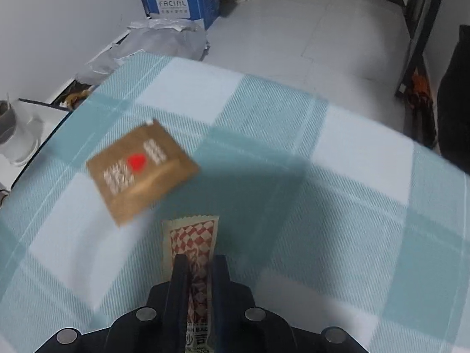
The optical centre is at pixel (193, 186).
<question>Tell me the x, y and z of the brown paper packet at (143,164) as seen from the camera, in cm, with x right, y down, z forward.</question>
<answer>-3.5, -1.9, 15.9</answer>
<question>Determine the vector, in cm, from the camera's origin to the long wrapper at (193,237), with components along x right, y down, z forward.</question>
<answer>-0.4, 2.1, 13.0</answer>
